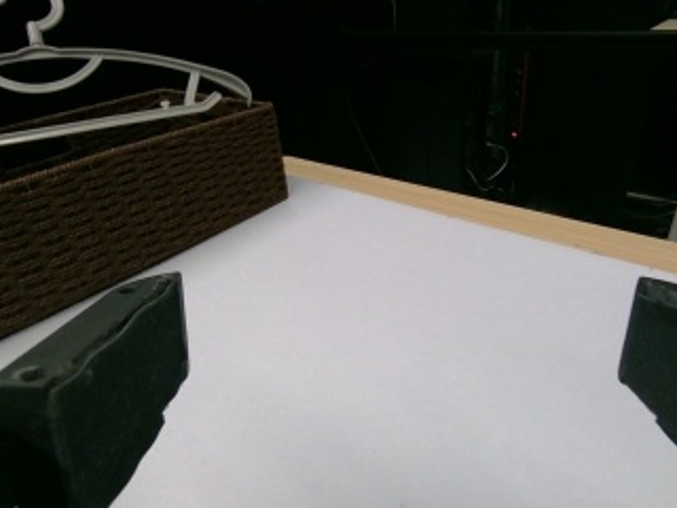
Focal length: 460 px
1. Between the point at 627,180 and the point at 517,354, how far is it in cm? Just the number.
134.0
2. Can you estimate how far the point at 544,252 is from the point at 153,229 in cm? Just the number.
38.6
3. distance camera the point at 614,405
(in cm) Just the number.
27.3
4. Of the point at 544,252 and the point at 627,180, which sits deeper in the scene?
point at 627,180
